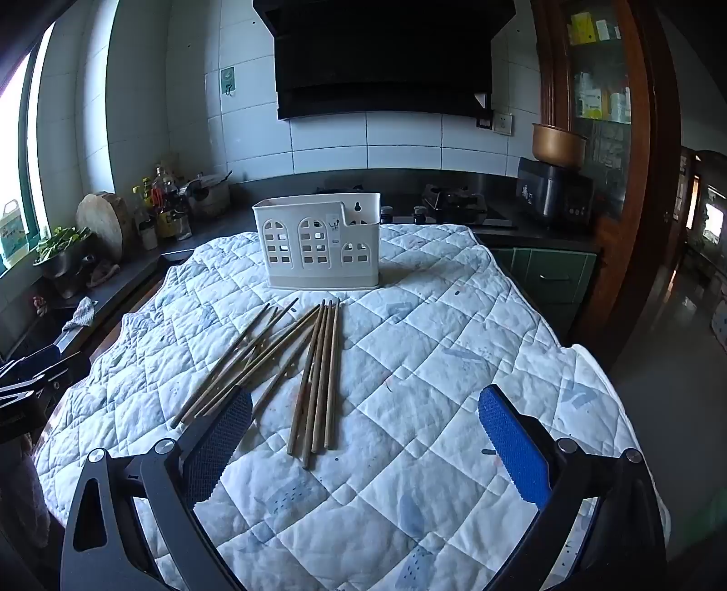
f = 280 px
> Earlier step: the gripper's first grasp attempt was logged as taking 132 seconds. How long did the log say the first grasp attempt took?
The first grasp attempt was logged as taking 132 seconds.
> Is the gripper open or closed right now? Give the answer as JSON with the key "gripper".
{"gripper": "open"}
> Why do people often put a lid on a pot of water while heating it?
A lid traps heat and steam, so the water comes to a boil faster.
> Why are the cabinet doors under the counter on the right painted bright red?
They're green, not red.
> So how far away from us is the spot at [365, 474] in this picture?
I'd estimate 0.202 m.
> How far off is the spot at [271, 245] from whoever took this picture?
Looks like 0.420 m.
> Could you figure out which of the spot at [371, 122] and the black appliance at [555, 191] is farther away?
The spot at [371, 122], I'd say.
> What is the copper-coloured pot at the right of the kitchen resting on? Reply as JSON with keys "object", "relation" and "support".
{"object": "copper-coloured pot", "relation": "on", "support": "black appliance"}
